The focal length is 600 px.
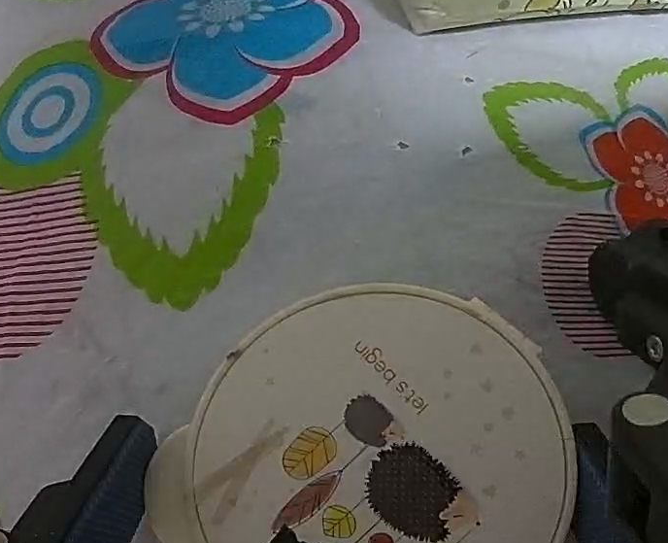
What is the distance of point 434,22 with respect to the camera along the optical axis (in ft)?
0.543

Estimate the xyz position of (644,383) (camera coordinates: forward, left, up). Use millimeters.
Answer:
(122, -71, -26)

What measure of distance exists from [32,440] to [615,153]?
16.6 cm

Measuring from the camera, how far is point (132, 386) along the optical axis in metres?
0.128

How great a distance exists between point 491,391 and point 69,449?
9.2 centimetres

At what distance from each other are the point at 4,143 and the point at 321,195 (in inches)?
4.04

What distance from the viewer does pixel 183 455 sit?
10.9 centimetres

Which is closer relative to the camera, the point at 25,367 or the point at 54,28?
the point at 25,367

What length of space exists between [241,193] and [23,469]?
8.6 centimetres

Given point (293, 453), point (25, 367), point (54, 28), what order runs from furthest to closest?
point (54, 28) > point (25, 367) > point (293, 453)

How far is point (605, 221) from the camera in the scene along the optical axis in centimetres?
14.0

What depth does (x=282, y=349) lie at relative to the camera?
0.115 meters

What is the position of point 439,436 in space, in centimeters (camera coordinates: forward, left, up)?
(10.5, -1.9, -3.0)

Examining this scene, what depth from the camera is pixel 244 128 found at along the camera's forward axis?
15.8cm

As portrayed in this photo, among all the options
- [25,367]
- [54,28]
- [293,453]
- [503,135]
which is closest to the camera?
[293,453]

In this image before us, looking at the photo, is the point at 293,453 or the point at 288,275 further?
the point at 288,275

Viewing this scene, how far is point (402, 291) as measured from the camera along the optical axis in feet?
0.383

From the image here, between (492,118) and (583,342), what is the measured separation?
0.066 meters

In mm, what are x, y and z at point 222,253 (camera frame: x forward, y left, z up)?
(141, 27, 4)

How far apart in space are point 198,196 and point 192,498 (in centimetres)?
7.6

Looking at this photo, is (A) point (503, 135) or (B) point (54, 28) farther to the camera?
(B) point (54, 28)

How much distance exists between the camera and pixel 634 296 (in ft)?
0.358

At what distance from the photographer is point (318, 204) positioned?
0.146 m
